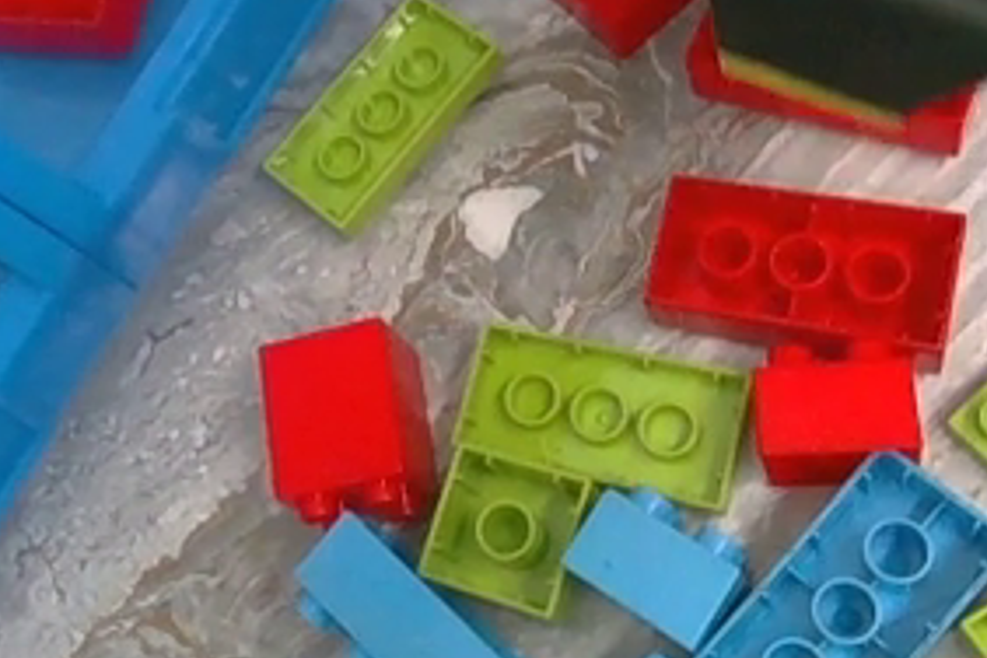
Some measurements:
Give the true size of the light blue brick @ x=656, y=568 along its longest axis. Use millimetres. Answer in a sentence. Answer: The physical length of the light blue brick @ x=656, y=568 comes to roughly 33 mm.
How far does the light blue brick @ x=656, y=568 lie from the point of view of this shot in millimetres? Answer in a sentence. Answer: Along the camera's viewing axis, the light blue brick @ x=656, y=568 is 279 mm out.
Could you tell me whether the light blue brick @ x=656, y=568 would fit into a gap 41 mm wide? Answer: Yes.
